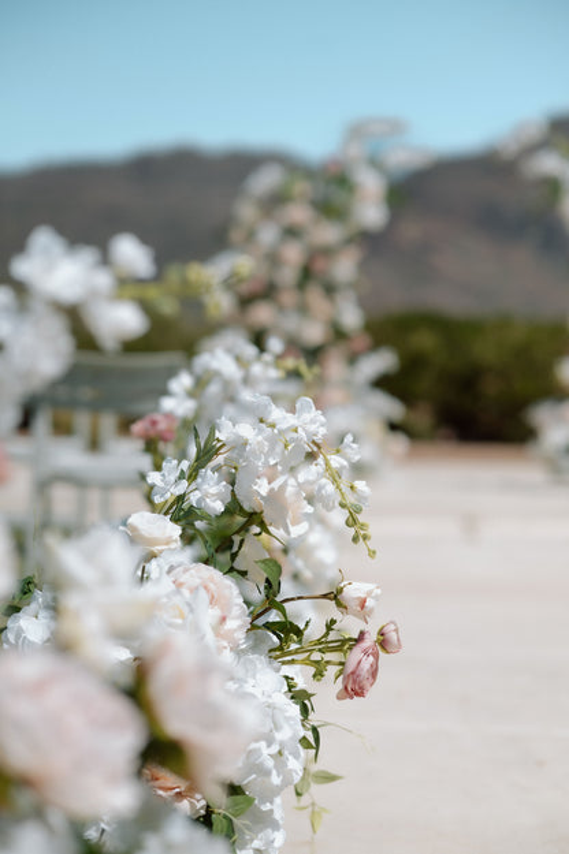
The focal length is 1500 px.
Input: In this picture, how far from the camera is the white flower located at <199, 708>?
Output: 1009 mm
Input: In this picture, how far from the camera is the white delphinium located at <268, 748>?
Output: 1461 mm
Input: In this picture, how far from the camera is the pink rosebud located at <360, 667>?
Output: 1466 mm
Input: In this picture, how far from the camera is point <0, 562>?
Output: 993 mm
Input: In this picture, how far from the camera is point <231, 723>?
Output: 1005 mm
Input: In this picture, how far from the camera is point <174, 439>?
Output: 2106 mm
